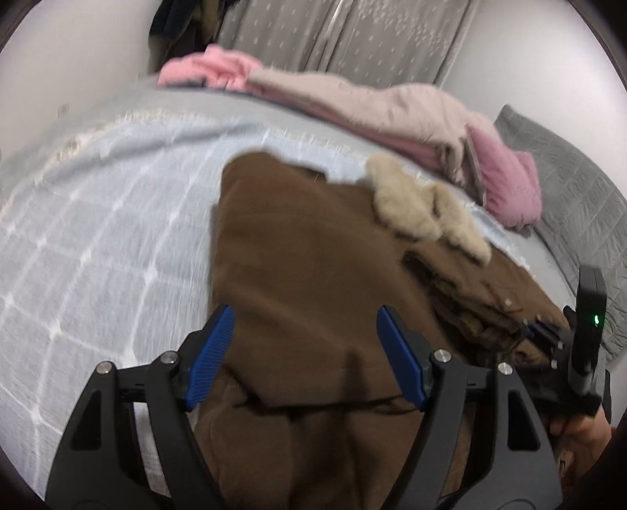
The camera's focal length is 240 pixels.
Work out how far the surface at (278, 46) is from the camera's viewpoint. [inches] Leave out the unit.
62.6

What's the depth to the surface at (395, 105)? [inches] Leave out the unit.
24.7

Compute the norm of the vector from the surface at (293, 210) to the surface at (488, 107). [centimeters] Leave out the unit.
214.6

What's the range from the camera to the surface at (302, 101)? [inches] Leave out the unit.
23.3

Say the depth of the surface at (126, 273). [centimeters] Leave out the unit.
14.2

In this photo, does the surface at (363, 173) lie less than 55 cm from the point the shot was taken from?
yes

